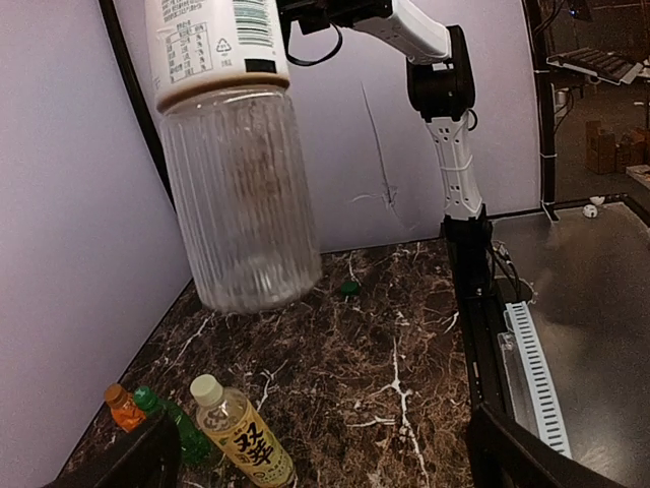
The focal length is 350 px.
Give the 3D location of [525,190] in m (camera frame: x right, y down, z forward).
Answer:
(0.531, -0.138, 0.770)

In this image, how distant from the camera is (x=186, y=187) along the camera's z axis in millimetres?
112

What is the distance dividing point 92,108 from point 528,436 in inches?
37.98

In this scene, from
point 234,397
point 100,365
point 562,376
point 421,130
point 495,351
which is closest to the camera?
point 234,397

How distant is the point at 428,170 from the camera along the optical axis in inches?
32.17

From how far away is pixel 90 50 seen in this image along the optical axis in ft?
2.241

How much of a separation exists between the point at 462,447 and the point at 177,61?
48.3 cm

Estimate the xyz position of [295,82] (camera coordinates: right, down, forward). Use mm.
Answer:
(-51, -387, 772)

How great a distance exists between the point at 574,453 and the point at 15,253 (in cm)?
94.9

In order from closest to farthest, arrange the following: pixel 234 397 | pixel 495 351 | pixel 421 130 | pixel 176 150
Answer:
pixel 176 150
pixel 234 397
pixel 495 351
pixel 421 130

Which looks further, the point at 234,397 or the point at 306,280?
the point at 234,397

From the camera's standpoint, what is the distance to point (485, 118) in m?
0.705

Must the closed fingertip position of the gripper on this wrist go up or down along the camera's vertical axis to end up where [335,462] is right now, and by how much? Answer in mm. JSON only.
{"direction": "down", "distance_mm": 239}

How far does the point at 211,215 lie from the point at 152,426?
0.069 meters

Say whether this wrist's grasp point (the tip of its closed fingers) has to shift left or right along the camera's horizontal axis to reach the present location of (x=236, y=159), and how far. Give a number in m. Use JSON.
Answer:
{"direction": "left", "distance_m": 0.029}

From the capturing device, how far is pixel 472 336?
529mm

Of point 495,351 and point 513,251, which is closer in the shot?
point 495,351

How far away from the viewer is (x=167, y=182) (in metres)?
0.952

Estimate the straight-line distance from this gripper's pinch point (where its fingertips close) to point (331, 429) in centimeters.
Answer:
42.3

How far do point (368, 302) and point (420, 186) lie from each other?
13.48 inches

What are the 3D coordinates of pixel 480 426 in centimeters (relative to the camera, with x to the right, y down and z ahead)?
(4.7, 5.2, 8.3)

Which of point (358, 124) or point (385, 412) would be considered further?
point (358, 124)

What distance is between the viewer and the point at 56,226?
59.4cm

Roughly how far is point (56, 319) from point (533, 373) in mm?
863

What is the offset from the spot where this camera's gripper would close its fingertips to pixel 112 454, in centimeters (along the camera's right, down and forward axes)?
(-5.1, -0.5, -3.0)

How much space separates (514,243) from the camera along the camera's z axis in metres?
0.703

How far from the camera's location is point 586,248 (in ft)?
1.972
